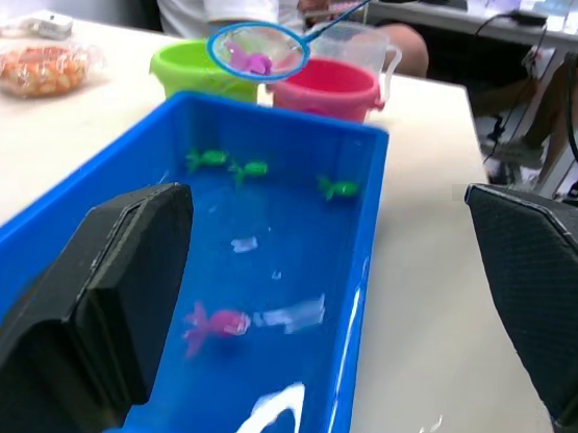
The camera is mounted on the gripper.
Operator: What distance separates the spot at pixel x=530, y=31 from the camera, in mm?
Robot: Approximately 997 millimeters.
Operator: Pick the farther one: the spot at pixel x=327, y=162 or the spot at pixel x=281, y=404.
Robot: The spot at pixel x=327, y=162.
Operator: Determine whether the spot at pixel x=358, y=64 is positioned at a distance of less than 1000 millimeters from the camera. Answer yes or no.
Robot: Yes.
